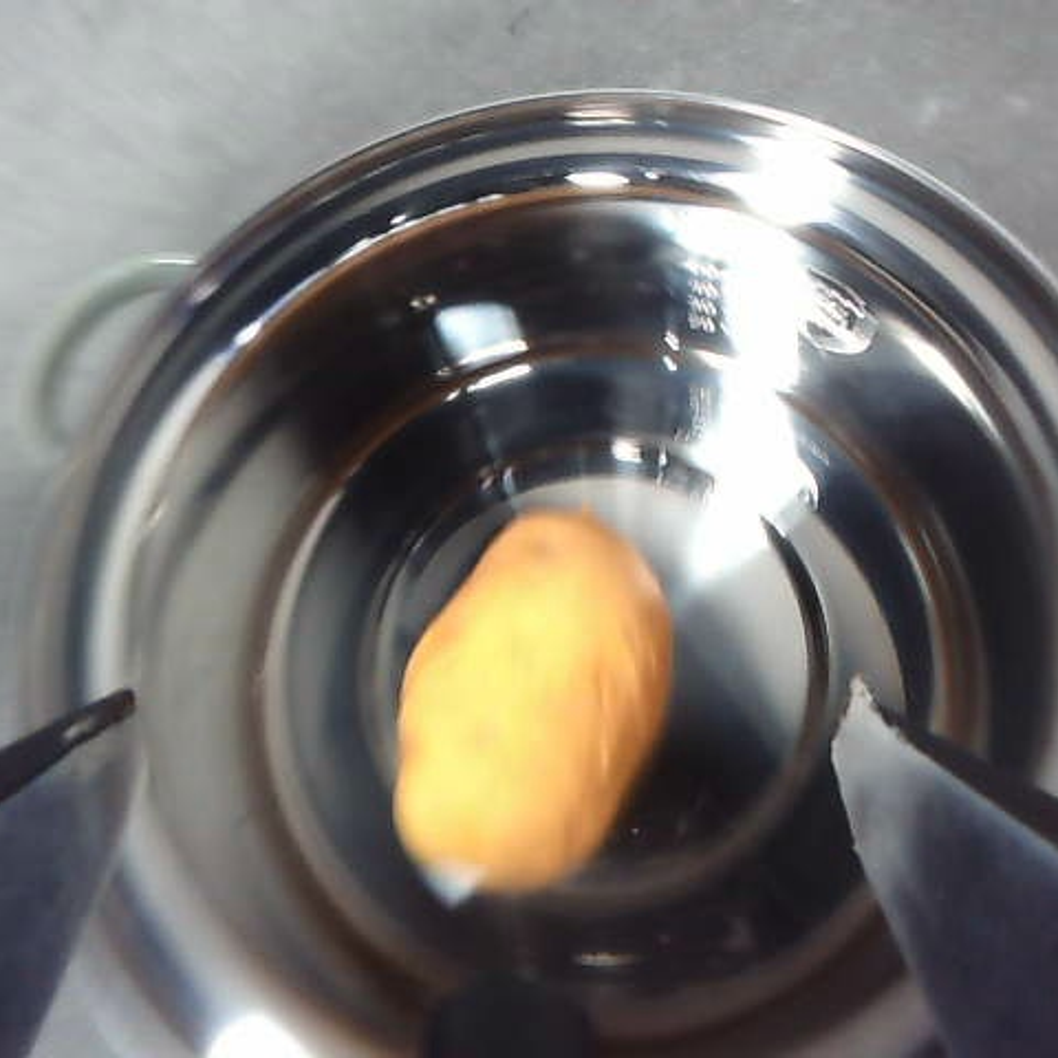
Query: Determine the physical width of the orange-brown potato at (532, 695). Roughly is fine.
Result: My estimate is 6 cm.
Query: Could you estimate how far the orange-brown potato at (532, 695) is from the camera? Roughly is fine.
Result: The camera is 22 cm from the orange-brown potato at (532, 695).
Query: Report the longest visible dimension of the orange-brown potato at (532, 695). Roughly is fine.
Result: around 9 cm
